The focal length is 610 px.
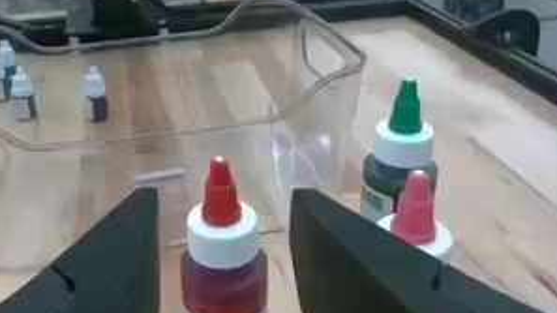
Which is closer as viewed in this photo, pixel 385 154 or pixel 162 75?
pixel 385 154

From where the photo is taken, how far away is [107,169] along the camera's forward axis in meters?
0.323

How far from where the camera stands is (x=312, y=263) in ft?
0.314

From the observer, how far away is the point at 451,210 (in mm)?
422

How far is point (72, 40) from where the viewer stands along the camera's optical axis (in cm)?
66.4

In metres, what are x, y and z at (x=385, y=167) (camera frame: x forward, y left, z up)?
(0.310, -0.050, -0.005)

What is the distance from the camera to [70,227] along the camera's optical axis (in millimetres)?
341

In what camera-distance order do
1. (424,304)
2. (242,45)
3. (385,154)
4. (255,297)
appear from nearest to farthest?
(424,304) → (255,297) → (385,154) → (242,45)

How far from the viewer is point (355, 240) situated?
0.087m

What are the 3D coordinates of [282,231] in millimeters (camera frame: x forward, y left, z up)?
(393, 0, -46)

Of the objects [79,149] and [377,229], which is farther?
[79,149]

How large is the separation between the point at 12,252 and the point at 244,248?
187 mm

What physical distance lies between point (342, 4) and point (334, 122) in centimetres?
43.2

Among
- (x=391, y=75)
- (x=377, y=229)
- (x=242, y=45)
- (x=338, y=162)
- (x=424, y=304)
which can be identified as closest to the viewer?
(x=424, y=304)

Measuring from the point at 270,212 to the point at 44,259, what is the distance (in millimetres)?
143

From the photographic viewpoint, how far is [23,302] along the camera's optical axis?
2.50 inches

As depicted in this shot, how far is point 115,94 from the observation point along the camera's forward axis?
42.1 cm

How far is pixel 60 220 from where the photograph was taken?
13.28 inches

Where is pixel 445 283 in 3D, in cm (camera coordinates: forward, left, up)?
(7.5, -1.8, -1.4)

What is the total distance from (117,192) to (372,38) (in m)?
0.459

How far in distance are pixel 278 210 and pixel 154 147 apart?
10.2cm

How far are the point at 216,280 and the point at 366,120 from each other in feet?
1.055
